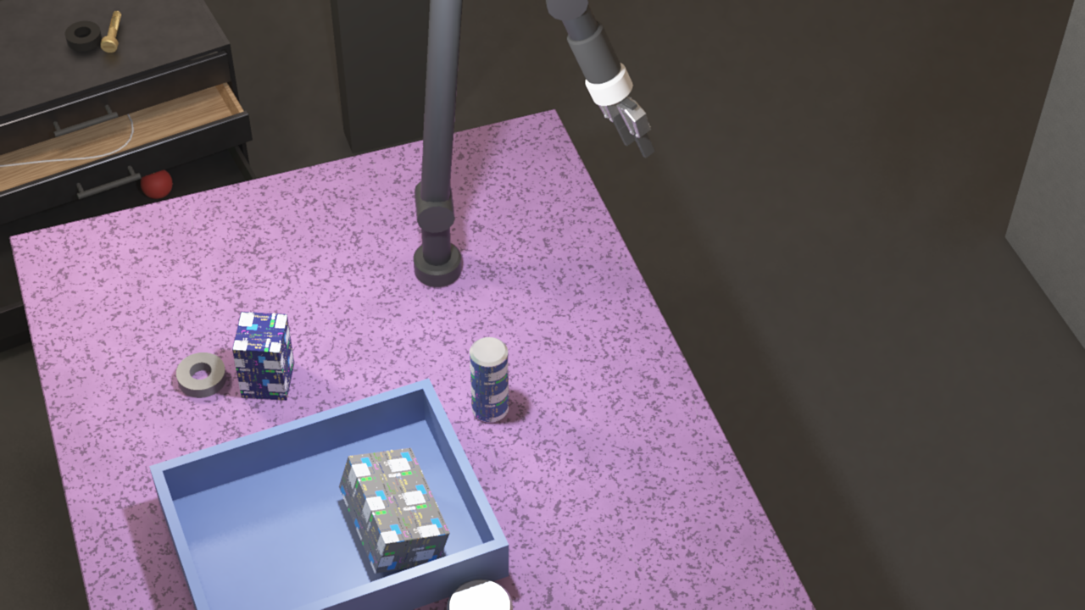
Between the box at pixel (393,510) and the point at (371,33), the more distant from the lens is the point at (371,33).
In camera coordinates, the point at (244,502) has a depth of 8.1 ft.
From where the picture was taken, the point at (280,441) is about 8.1 ft away.
Relative to the camera, the can at pixel (489,379) sits at a depth of 8.1 ft.
From the viewpoint of this photo, the point at (259,446) is 8.1 ft away.
